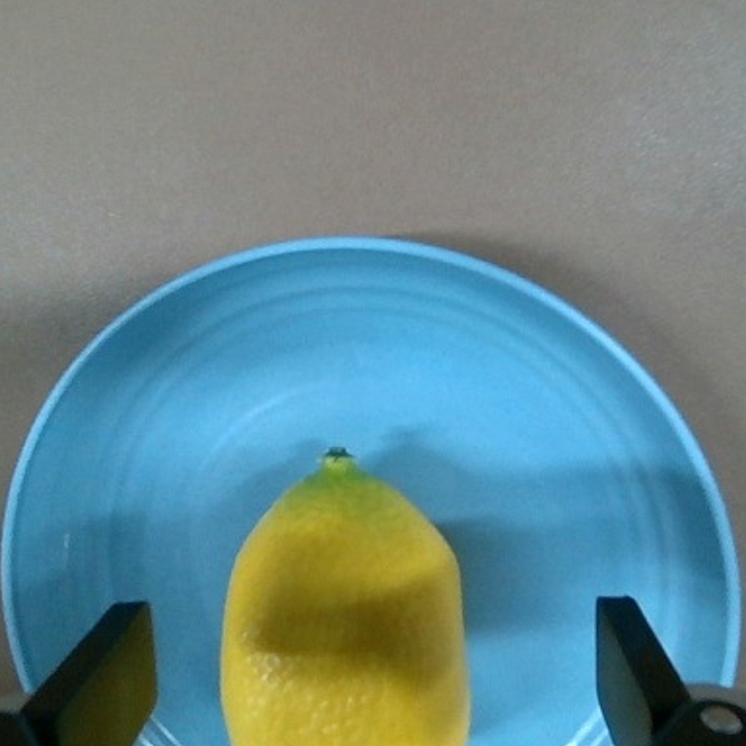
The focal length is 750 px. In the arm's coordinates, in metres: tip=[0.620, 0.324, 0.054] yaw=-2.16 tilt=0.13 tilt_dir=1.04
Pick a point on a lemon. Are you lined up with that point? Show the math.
Lemon: pixel (346, 671)
Spot straight below the gripper: (379, 600)
Gap right in the image ≈ -0.006 m
Gap up in the image ≈ -0.012 m
Image right, in the arm's axes = (cos(yaw), sin(yaw)) = (cos(-2.16), sin(-2.16)) = (-0.556, -0.831)
Image up, in the arm's axes = (-sin(yaw), cos(yaw)) = (0.831, -0.556)
Move = gap right × image right + gap up × image up = -0.006 × (-0.556, -0.831) + (-0.012) × (0.831, -0.556) = (-0.007, 0.012) m
Goal = tip + move = (0.620, 0.324) + (-0.007, 0.012) = (0.613, 0.336) m
Length of the move = √((-0.007)² + 0.012²) = 0.014 m
Lined up (within 0.02 m)? 0.014 < 0.02, so yes
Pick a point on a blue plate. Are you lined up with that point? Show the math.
Blue plate: pixel (471, 389)
Spot straight below the gripper: (379, 600)
Gap right in the image ≈ 0.018 m
Gap up in the image ≈ 0.040 m
Image right, in the arm's axes = (cos(yaw), sin(yaw)) = (cos(-2.16), sin(-2.16)) = (-0.556, -0.831)
Image up, in the arm's axes = (-sin(yaw), cos(yaw)) = (0.831, -0.556)
Move = gap right × image right + gap up × image up = 0.018 × (-0.556, -0.831) + 0.040 × (0.831, -0.556) = (0.023, -0.037) m
Goal = tip + move = (0.620, 0.324) + (0.023, -0.037) = (0.643, 0.287) m
Length of the move = √(0.023² + (-0.037)²) = 0.044 m
Lined up (within 0.02 m)? 0.044 ≥ 0.02, so no
